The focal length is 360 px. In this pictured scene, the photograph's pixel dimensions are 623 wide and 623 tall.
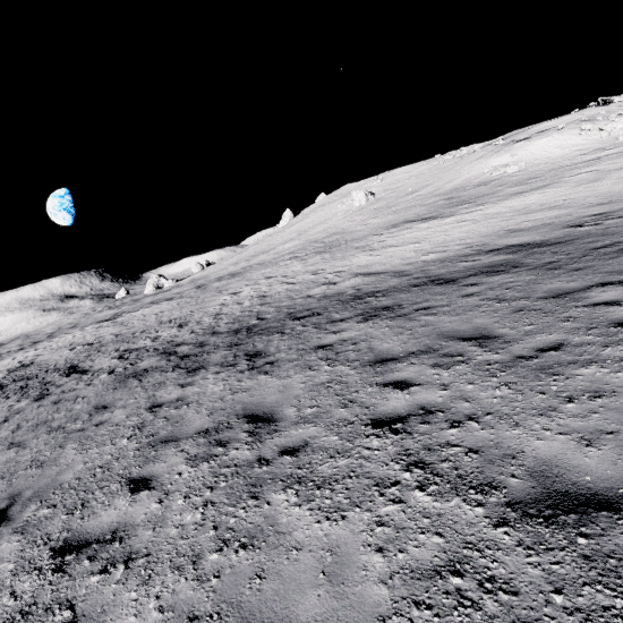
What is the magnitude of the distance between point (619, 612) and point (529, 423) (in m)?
1.99

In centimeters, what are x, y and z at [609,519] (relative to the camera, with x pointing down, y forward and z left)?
(156, 277, -224)

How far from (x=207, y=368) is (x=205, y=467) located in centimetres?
517

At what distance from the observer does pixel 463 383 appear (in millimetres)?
5280

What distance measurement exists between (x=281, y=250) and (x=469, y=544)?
4598 centimetres

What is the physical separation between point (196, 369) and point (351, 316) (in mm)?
4766

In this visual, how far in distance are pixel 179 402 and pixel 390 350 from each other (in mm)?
4771

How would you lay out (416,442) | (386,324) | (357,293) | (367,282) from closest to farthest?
(416,442)
(386,324)
(357,293)
(367,282)

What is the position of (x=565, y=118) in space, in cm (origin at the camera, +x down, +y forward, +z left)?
(-2318, 4233, -3046)

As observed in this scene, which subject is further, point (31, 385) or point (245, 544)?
point (31, 385)

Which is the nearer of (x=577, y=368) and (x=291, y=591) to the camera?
(x=291, y=591)

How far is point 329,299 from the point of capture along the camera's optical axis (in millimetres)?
14503

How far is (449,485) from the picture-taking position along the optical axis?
3562 mm

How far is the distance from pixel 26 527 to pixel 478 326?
7980 millimetres

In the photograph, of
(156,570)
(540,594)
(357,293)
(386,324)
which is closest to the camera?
(540,594)

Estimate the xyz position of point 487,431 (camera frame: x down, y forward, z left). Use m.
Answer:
(1.34, 4.14, -1.99)

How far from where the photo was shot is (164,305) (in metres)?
32.9

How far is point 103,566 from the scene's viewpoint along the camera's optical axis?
3.95 metres

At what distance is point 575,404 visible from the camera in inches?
162

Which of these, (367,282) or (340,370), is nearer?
(340,370)

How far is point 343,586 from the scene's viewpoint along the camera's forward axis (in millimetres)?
2923

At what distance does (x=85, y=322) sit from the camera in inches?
1925

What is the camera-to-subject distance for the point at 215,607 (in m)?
3.09
